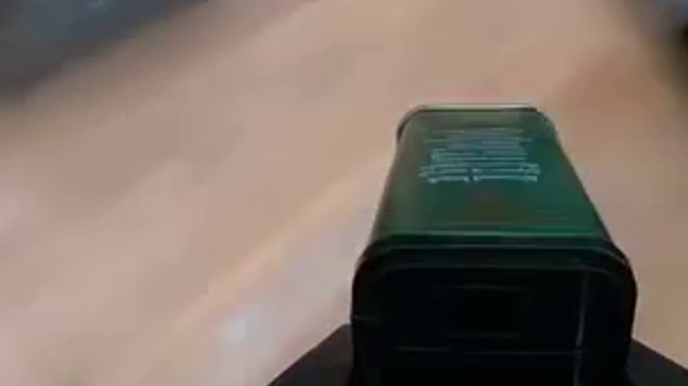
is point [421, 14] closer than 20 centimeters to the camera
No.
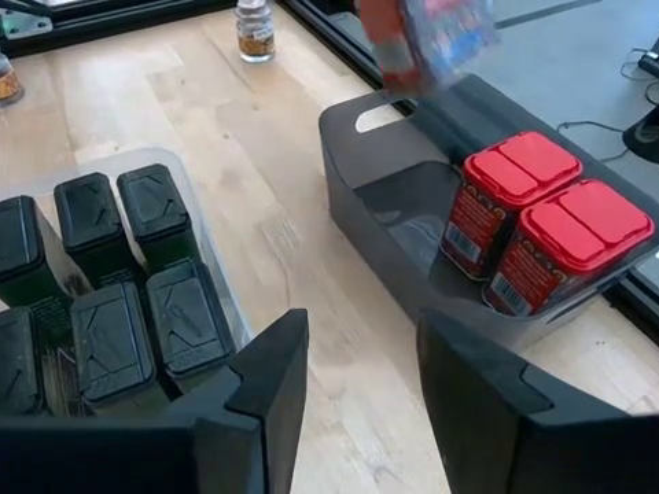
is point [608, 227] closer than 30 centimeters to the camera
Yes.
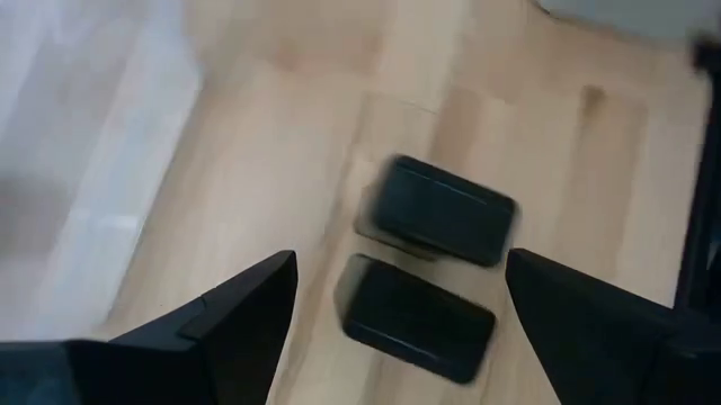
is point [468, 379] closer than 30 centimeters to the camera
Yes.
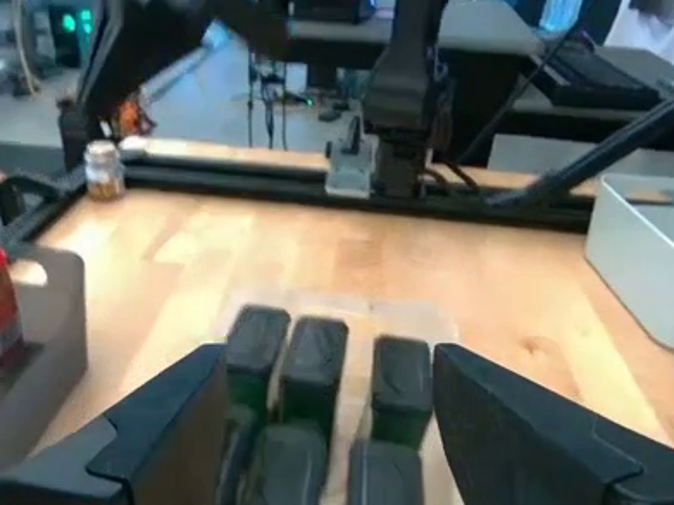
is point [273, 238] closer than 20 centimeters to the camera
No.
